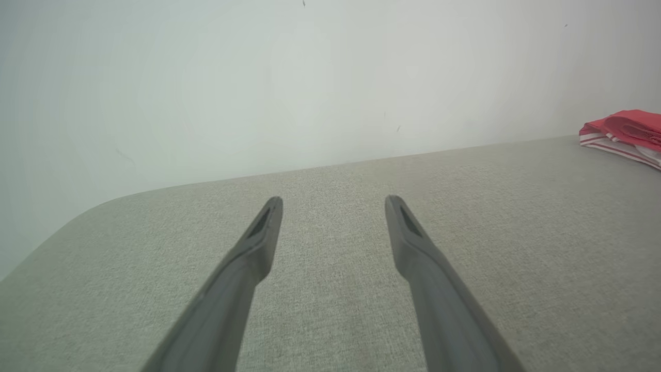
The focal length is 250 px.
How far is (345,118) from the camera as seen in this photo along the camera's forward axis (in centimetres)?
53.7

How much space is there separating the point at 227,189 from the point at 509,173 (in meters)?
0.389

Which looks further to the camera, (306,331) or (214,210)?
(214,210)

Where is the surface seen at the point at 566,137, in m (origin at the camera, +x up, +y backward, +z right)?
(0.111, -0.449, 0.442)

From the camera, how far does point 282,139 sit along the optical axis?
21.16 inches

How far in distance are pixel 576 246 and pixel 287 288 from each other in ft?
0.836

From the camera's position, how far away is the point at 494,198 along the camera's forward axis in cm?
27.9

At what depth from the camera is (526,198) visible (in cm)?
27.6

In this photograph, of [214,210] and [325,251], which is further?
[214,210]

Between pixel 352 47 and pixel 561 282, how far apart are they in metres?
0.475

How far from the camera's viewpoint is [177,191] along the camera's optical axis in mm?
385

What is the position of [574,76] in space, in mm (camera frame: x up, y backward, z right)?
(289, -571, 590)

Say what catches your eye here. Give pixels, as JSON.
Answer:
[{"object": "garment", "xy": [625, 132]}]

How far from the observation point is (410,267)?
82mm

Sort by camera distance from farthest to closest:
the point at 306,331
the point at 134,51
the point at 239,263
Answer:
the point at 134,51 > the point at 306,331 > the point at 239,263

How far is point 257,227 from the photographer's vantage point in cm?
8.9

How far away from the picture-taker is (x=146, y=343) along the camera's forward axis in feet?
0.565

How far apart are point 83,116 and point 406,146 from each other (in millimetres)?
662
